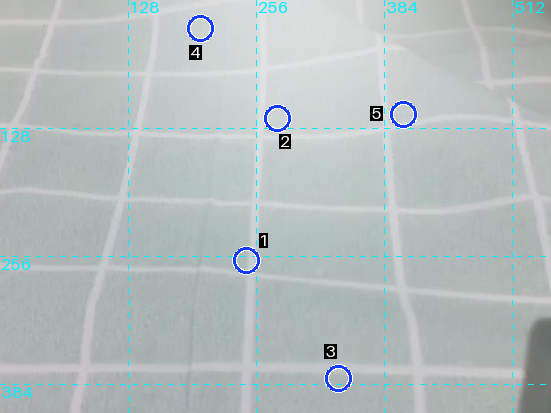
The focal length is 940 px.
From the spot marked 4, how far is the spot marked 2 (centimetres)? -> 7.1 centimeters
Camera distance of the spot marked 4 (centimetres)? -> 40.7 centimeters
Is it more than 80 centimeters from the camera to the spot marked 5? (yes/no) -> no
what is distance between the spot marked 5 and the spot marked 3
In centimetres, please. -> 12.7 centimeters
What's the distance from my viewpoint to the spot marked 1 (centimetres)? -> 30.5 centimeters
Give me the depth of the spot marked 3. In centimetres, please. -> 27.1 centimeters
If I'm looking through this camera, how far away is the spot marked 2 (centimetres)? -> 36.2 centimeters
